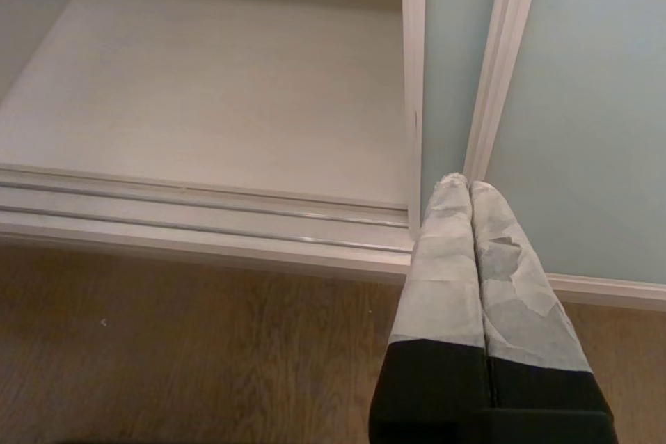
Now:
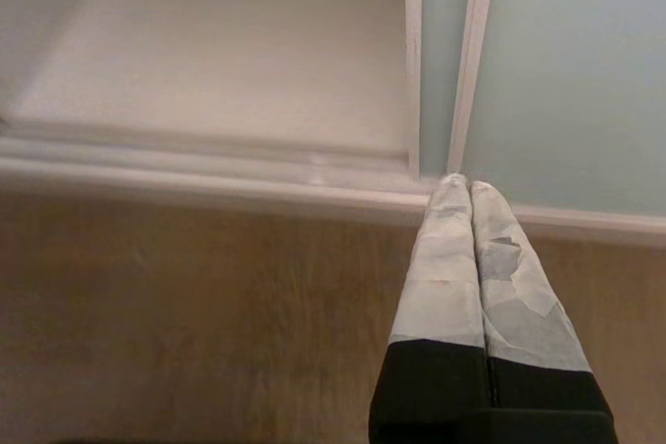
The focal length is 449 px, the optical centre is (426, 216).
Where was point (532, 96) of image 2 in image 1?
[557, 177]
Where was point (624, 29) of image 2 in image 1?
out of view
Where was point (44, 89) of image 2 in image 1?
[2, 125]
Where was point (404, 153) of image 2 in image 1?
[404, 206]
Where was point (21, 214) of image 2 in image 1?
out of view
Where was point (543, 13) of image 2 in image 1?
[580, 95]
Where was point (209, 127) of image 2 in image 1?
[185, 173]
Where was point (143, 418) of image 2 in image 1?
out of view
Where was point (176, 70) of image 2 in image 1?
[151, 104]
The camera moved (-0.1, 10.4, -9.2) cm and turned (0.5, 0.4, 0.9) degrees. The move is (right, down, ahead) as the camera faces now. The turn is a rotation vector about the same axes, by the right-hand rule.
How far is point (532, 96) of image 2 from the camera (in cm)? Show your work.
In image 1: (557, 177)
Lens distortion: small
Without the rotation = (557, 177) rotated by (-0.5, -0.4, -0.9) degrees = (553, 179)
Shift in y = 179 - 96 = 83 px
Pixels from centre = 179 - 216 = -37 px
Depth = (focal length · move down - pixels from centre · move ahead) / shift = (449 · 10.4 - (-37) · (-9.2)) / 83 = (4669.6 - 340.4) / 83 = 4329.2 / 83 = 52.2 cm
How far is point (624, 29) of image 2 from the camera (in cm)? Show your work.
In image 1: out of view, so can't triangulate
Depth by eye ≈ 43.4 cm
